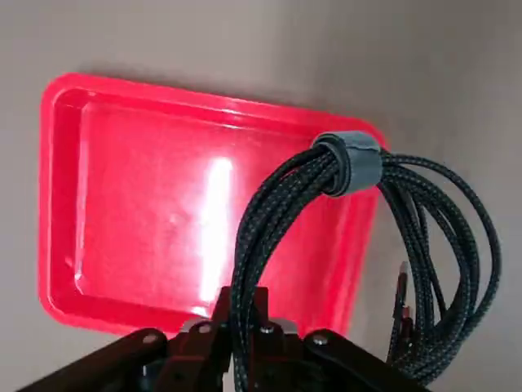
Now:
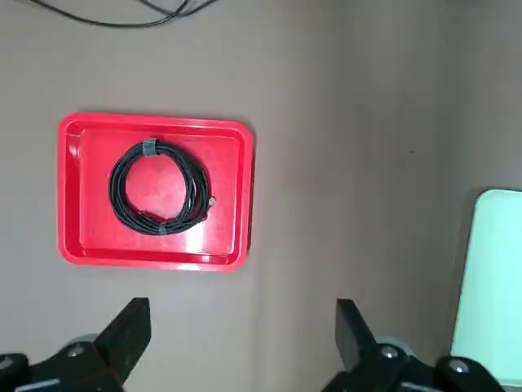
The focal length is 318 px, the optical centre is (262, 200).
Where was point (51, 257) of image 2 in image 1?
[31, 305]
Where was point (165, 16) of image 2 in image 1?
out of view
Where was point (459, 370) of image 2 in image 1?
on the gripper
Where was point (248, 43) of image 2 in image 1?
out of view
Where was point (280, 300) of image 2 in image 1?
out of view
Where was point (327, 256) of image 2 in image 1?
[474, 357]
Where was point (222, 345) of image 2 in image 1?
out of view
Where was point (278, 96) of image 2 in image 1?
[449, 77]
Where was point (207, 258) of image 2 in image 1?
hidden
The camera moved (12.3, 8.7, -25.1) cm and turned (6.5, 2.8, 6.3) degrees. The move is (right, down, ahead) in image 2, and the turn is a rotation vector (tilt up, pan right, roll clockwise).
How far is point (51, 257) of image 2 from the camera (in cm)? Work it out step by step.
In image 1: (31, 305)
Lens distortion: small
Without the rotation = (31, 305) rotated by (-6.5, -2.8, -6.3) degrees = (10, 380)
Parallax in y = 380 - 257 = 123 px
Pixels from centre = 380 - 200 = 180 px
Depth = (focal length · move down - pixels from centre · move ahead) / parallax = (318 · 8.7 - 180 · (-25.1)) / 123 = (2766.6 - (-4518)) / 123 = 7284.6 / 123 = 59.2 cm
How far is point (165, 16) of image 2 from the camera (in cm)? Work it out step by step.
In image 1: out of view, so can't triangulate
Estimated depth ≈ 55.5 cm
